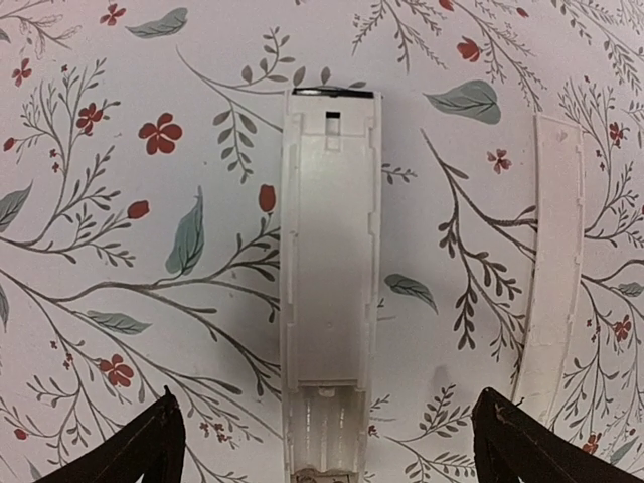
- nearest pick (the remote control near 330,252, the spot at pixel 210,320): remote control near 330,252
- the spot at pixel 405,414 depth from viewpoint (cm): 12.5
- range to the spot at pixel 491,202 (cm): 12.5
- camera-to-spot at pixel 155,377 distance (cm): 11.7
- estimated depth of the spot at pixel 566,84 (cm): 12.6
